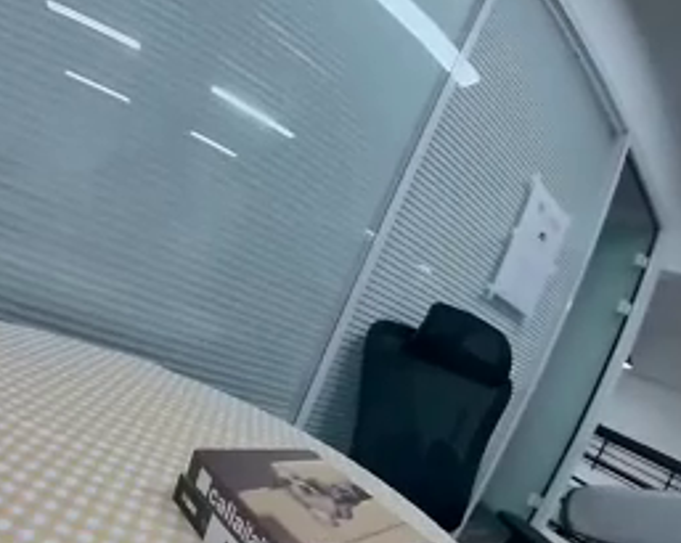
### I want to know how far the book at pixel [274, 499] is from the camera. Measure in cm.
~30.0 centimetres

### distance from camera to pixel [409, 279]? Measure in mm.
~1169 millimetres

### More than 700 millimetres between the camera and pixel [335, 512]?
No

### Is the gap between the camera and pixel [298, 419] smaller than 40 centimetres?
No

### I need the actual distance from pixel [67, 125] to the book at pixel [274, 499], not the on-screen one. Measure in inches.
~30.5 inches

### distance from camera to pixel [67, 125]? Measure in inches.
~27.3 inches

